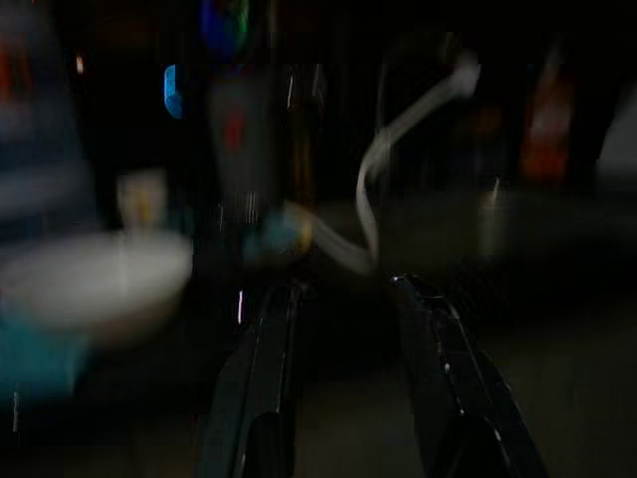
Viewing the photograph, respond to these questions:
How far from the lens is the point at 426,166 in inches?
39.12

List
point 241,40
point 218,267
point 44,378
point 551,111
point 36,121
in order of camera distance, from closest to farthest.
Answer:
1. point 44,378
2. point 218,267
3. point 36,121
4. point 241,40
5. point 551,111

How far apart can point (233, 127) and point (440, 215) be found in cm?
48.1

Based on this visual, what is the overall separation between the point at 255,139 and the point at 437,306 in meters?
0.664

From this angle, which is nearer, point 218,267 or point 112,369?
point 112,369

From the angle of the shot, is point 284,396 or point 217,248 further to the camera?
point 217,248

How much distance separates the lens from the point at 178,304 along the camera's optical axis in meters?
0.423

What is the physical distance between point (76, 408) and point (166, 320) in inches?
4.46

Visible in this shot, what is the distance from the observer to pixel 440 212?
88.9 cm

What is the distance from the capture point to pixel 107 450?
0.337 metres

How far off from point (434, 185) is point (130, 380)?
78.7cm

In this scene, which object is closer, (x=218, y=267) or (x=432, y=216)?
(x=218, y=267)

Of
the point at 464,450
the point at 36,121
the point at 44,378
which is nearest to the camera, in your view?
the point at 464,450

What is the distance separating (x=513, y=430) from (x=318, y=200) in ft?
2.674

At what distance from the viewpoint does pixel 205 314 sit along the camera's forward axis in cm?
40.0

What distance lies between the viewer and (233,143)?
70.9 centimetres

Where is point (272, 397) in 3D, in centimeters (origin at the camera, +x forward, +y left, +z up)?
(6.8, 0.8, -2.8)

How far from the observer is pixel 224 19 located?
0.652 metres

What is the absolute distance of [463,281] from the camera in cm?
42.1

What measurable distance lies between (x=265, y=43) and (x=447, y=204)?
50.0cm

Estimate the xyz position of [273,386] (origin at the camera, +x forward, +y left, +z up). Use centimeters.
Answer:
(7.0, 0.8, -2.7)

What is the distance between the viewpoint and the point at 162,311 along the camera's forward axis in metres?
0.377

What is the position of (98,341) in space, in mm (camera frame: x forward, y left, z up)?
(346, 191, -94)
